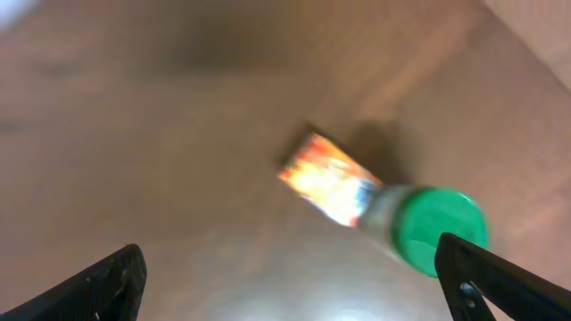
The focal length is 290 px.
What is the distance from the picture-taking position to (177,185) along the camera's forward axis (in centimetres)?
27.7

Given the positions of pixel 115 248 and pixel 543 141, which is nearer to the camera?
pixel 115 248

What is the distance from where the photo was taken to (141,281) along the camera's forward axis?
0.09m

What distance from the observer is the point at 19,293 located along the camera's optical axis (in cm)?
26.1

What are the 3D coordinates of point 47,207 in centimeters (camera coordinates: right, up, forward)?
(-21.9, -4.5, 26.7)

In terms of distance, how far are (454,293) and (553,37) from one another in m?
0.38

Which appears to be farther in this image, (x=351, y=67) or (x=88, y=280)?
(x=351, y=67)

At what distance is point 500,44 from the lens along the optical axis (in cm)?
31.1

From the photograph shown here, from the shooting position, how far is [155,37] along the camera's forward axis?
11.19 inches

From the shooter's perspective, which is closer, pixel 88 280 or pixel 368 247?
pixel 88 280

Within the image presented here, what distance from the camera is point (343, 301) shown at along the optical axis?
0.925 ft

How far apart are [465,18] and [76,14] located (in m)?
0.40

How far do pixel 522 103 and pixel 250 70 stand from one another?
29.3 centimetres

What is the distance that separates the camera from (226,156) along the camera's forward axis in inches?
11.12

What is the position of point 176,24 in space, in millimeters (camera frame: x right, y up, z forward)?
(-106, 134, 286)

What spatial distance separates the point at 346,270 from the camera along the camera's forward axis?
0.28 m

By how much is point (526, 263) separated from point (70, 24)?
1.700 feet

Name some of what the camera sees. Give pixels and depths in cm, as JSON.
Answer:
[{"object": "orange packet", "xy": [326, 178], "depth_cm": 26.0}, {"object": "bottle", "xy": [428, 226], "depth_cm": 20.7}]
